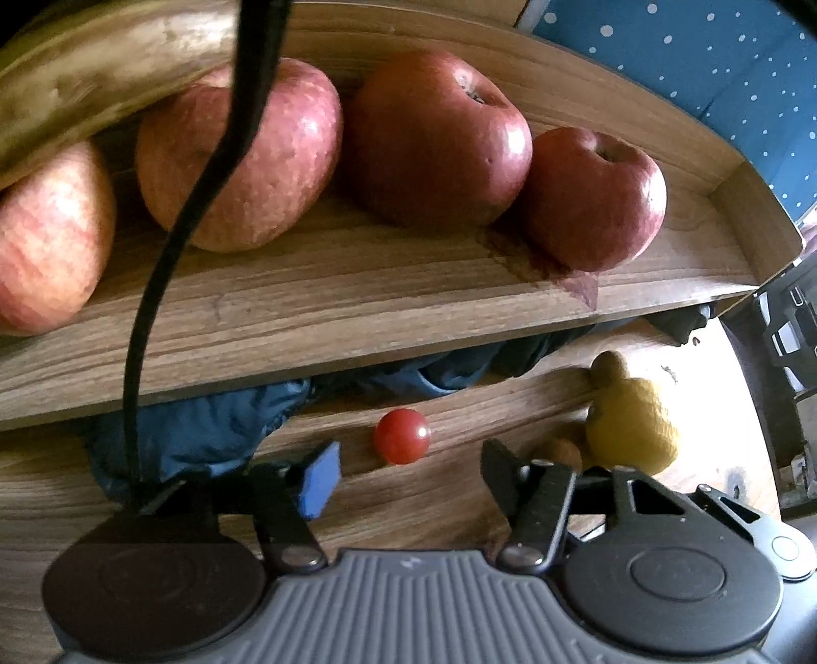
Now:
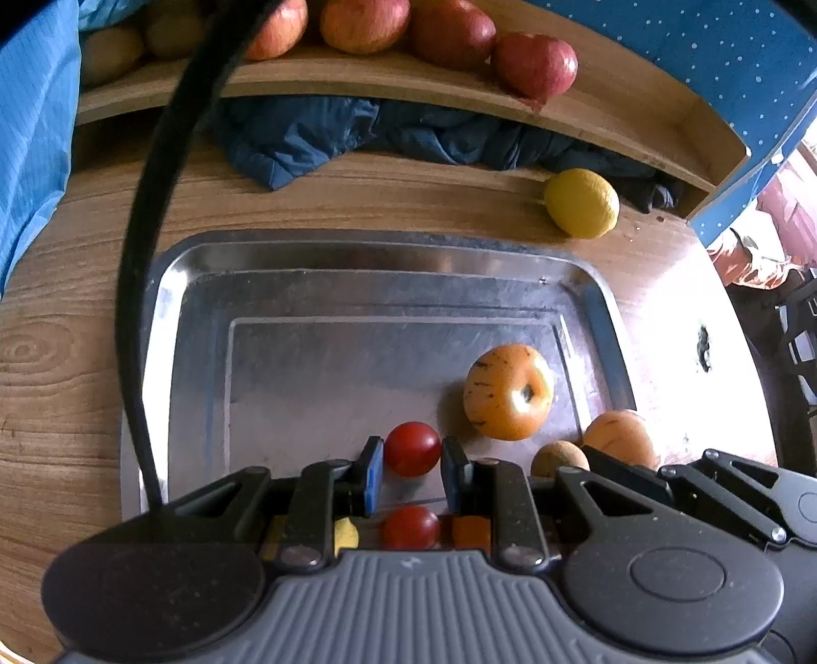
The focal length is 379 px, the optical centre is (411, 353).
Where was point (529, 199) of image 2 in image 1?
[565, 418]
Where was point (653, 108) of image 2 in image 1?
[693, 181]
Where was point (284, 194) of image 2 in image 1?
hidden
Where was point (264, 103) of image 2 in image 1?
[102, 420]
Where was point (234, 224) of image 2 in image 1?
hidden
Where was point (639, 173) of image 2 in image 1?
hidden
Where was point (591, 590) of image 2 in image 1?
on the gripper
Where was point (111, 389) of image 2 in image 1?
out of view
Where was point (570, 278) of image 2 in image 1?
hidden
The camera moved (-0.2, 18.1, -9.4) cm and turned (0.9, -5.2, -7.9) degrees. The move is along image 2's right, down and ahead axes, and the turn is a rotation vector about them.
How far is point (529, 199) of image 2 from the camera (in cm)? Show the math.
Match in image 1: (565, 418)
Lens distortion: too large to triangulate
Depth ≈ 28.6 cm
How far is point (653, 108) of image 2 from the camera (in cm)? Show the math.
Match in image 1: (693, 181)
Lens distortion: too large to triangulate
Depth ≈ 31.0 cm
